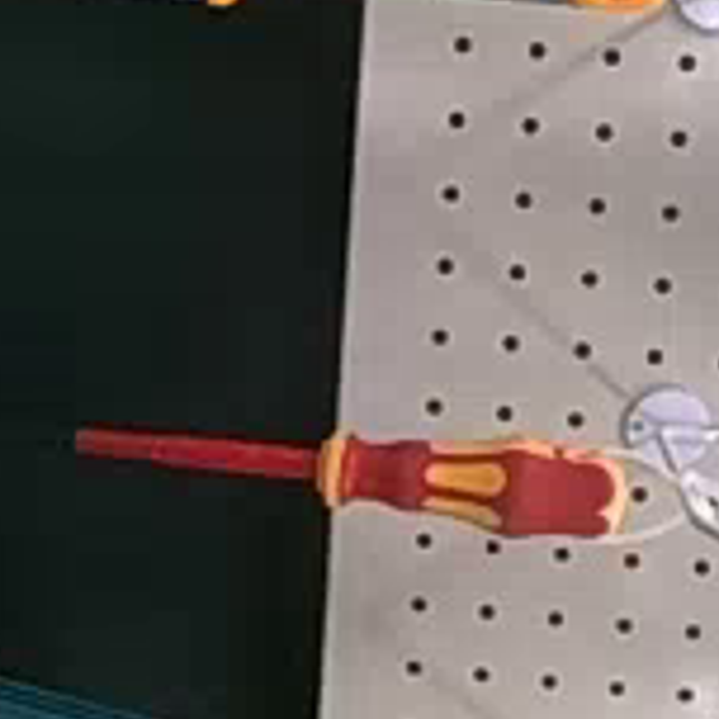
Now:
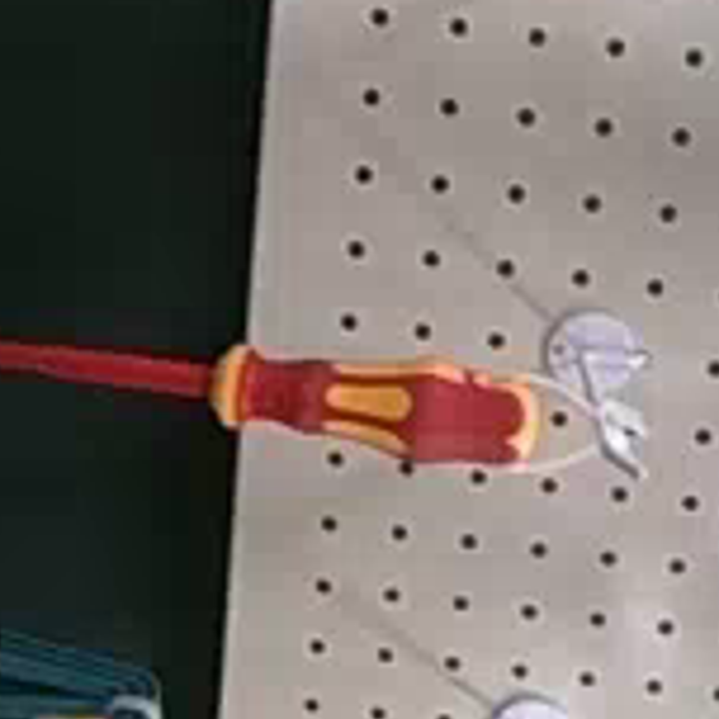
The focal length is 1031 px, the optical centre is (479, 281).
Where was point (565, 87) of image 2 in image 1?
[632, 177]
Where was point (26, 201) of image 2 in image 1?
[128, 302]
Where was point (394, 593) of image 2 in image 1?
[484, 673]
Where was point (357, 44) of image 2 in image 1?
[435, 146]
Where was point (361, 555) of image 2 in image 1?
[451, 636]
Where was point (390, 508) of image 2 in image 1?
[478, 587]
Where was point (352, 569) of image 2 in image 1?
[442, 650]
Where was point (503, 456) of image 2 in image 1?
[595, 527]
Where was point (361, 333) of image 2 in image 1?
[446, 417]
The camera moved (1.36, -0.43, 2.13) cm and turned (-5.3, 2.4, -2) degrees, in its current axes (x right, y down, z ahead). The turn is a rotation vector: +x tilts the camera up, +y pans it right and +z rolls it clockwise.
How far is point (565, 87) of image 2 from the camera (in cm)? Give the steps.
Match in image 1: (632, 177)
Lens distortion: small
With the camera's turn undone = (632, 177) rotated by (5.3, -2.4, 2) degrees = (595, 85)
Disparity in x = 595 - 565 = 30 px
Pixels from centre = 595 - 479 = 116 px
Depth = (focal length * move right - pixels from centre * move ahead) / disparity = (1031 * 1.36 - 116 * 2.13) / 30 = (1402.16 - 247.08) / 30 = 1155.08 / 30 = 38.5 cm
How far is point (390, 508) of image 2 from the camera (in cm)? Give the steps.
Match in image 1: (478, 587)
Lens distortion: small
With the camera's turn undone = (478, 587) rotated by (5.3, -2.4, 2) degrees = (426, 485)
Disparity in x = 426 - 390 = 36 px
Pixels from centre = 426 - 479 = -53 px
Depth = (focal length * move right - pixels from centre * move ahead) / disparity = (1031 * 1.36 - (-53) * 2.13) / 36 = (1402.16 - (-112.89)) / 36 = 1515.05 / 36 = 42.1 cm
